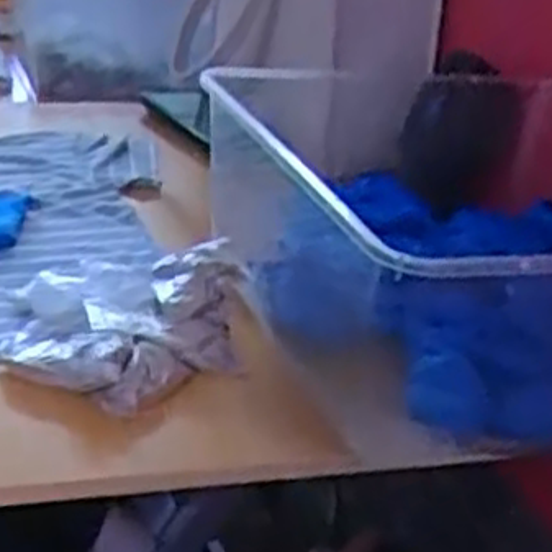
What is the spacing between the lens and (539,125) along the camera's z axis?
3.406 ft

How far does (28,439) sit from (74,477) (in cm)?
4.3

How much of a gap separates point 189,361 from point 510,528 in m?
0.65

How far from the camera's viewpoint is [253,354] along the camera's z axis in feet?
2.37

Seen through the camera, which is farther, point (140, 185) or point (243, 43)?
point (243, 43)

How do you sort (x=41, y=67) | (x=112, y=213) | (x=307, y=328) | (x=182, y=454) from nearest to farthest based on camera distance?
1. (x=182, y=454)
2. (x=307, y=328)
3. (x=112, y=213)
4. (x=41, y=67)

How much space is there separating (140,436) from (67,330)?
9.7 centimetres

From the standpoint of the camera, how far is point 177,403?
2.042ft

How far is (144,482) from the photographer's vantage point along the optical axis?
0.56 metres

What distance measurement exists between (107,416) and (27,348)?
0.08 metres

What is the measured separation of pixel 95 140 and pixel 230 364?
1.419 feet

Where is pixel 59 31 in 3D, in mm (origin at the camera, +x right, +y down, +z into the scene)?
(-322, -365, 1546)

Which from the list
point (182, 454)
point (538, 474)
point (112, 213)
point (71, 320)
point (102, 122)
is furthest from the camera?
point (538, 474)

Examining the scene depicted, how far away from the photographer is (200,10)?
4.181ft

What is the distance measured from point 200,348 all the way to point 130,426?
91 mm

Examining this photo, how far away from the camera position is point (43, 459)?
0.55 m

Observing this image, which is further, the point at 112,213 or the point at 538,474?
the point at 538,474

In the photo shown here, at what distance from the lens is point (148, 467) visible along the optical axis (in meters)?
0.57

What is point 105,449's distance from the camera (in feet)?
1.89

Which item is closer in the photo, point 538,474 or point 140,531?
point 140,531

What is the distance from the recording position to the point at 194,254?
0.71 m

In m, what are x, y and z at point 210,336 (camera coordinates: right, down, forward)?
(-0.042, 0.039, 0.680)

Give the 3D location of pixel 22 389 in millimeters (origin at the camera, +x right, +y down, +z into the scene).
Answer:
(-149, 67, 610)
